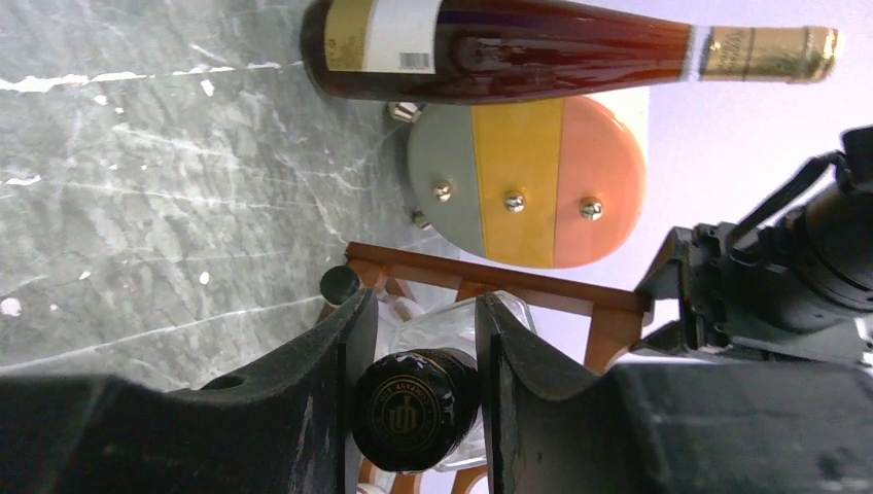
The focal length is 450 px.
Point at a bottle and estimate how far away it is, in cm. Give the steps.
Position in the image: (462, 51)
Opposite edges: (302, 52), (838, 52)
Size in pixels = 838 - 302 = 536 px
Real size: about 32.2 cm
Distance = focal length * real size / size in pixels = 450 * 32.2 / 536 = 27.0 cm
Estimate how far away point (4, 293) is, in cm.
18.0
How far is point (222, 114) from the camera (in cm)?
26.5
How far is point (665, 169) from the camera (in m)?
0.61
